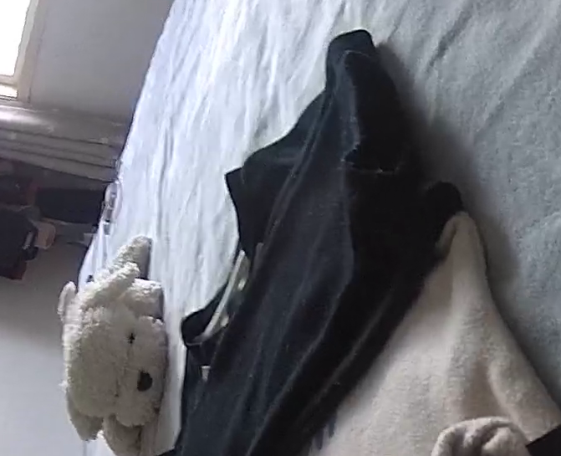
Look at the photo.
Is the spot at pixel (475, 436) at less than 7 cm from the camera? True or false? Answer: False.
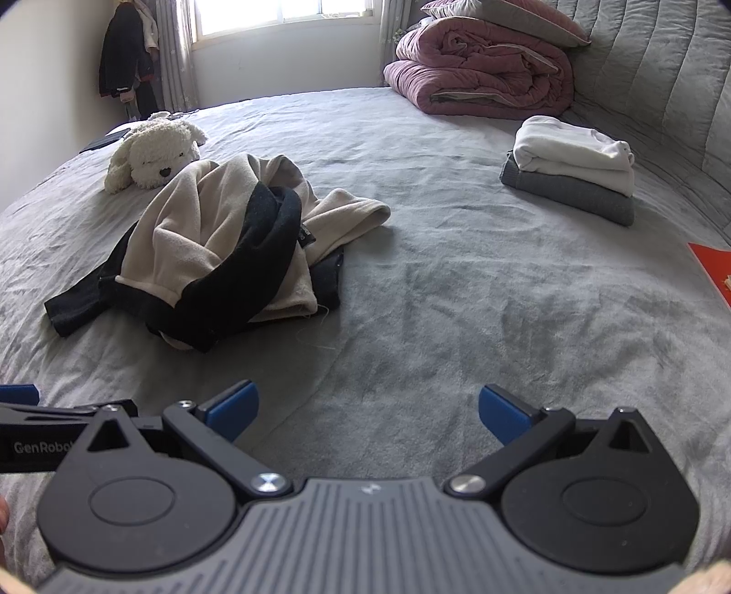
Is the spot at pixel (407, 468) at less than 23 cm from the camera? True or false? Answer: True.
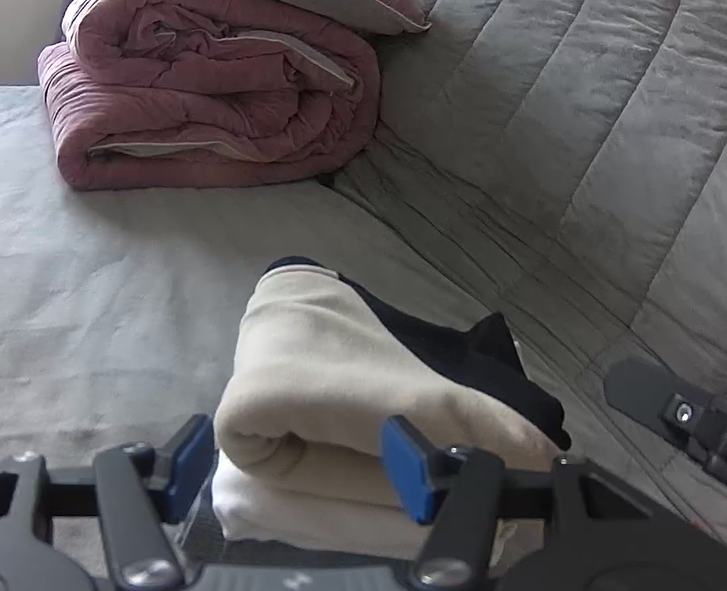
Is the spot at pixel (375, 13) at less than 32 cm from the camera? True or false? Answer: False.
